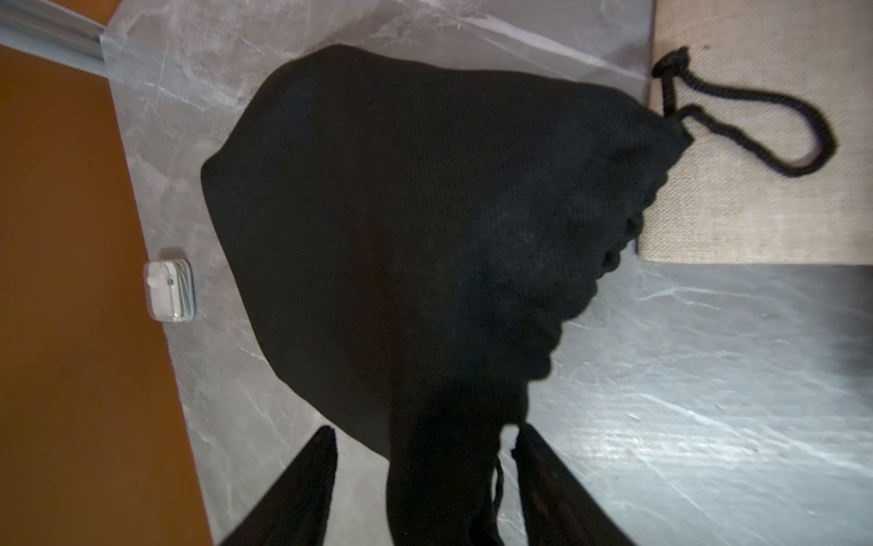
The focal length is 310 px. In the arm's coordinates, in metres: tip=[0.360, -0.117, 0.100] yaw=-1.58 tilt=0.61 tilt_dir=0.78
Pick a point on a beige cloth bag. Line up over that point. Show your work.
Beige cloth bag: pixel (729, 213)
Where the gripper would land: (495, 356)
Error right in the picture: about 0.092 m
Error up in the picture: about 0.069 m
Picture right, in the arm's axes = (cos(yaw), sin(yaw)) = (cos(-1.58), sin(-1.58)) = (-0.009, -1.000)
Picture up, in the arm's axes = (-sin(yaw), cos(yaw)) = (1.000, -0.009)
Move = error right * picture right + error up * picture up = 0.092 * (-0.009, -1.000) + 0.069 * (1.000, -0.009) = (0.068, -0.093) m
New position = tip + move = (0.360, -0.117) + (0.068, -0.093) = (0.428, -0.210) m
Length of the move = sqrt(0.068^2 + (-0.093)^2) = 0.115 m
Lined up to begin with (within 0.02 m)? 0.115 >= 0.02, so no
